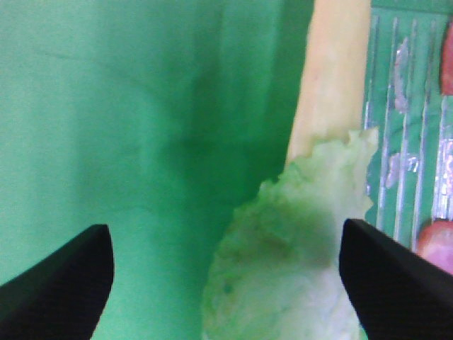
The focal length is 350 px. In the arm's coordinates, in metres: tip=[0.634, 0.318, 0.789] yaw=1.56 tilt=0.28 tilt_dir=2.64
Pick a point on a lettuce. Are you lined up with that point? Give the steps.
Lettuce: at (274, 287)
Where the gripper would land: (224, 246)
Error right in the picture ≈ 0.017 m
Error up in the picture ≈ -0.014 m
Picture right, in the arm's axes = (cos(yaw), sin(yaw)) = (cos(1.56), sin(1.56)) = (0.011, 1.000)
Picture up, in the arm's axes = (-sin(yaw), cos(yaw)) = (-1.000, 0.011)
Move = error right · picture right + error up · picture up = 0.017 · (0.011, 1.000) + (-0.014) · (-1.000, 0.011) = (0.014, 0.017) m
New position = tip + move = (0.634, 0.318) + (0.014, 0.017) = (0.648, 0.335) m
Distance to move = √(0.014² + 0.017²) = 0.022 m
Lined up (within 0.02 m)? 0.022 ≥ 0.02, so no
